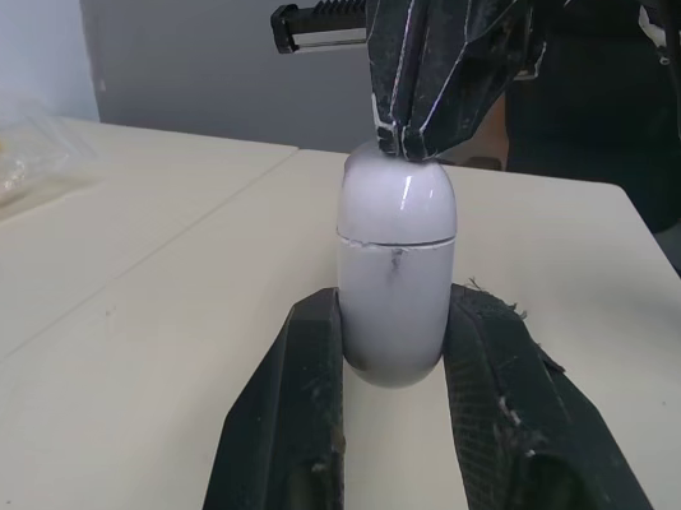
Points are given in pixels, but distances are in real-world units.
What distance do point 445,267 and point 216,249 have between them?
0.306 metres

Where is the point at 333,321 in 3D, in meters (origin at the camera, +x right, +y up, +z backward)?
(-0.001, -0.011, -0.080)

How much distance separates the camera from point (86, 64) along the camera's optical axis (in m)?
0.792

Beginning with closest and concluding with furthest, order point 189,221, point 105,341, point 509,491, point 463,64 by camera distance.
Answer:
point 509,491, point 463,64, point 105,341, point 189,221

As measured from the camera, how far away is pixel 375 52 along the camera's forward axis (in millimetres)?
86

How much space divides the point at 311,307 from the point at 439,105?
0.039m

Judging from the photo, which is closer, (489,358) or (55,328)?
(489,358)

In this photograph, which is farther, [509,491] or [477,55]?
[477,55]

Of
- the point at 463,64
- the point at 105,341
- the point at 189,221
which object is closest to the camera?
the point at 463,64

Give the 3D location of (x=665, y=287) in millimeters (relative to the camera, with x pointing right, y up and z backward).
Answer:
(227, -23, -343)

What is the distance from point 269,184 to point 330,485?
44.8 cm

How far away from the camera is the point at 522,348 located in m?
0.070

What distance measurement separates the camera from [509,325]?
0.241 ft

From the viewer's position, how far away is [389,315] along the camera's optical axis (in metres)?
0.080

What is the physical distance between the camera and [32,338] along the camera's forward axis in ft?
0.884

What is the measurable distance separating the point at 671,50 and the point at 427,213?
0.227 m

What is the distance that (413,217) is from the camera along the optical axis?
0.077 metres

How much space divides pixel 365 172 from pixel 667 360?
0.876 ft

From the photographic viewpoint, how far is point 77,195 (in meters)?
0.443

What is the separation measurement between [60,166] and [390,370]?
51.0 cm

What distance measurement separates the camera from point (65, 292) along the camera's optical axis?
1.027 feet

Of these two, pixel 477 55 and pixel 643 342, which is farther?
pixel 643 342

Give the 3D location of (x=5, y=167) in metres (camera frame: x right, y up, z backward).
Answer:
(-0.313, 0.082, -0.470)
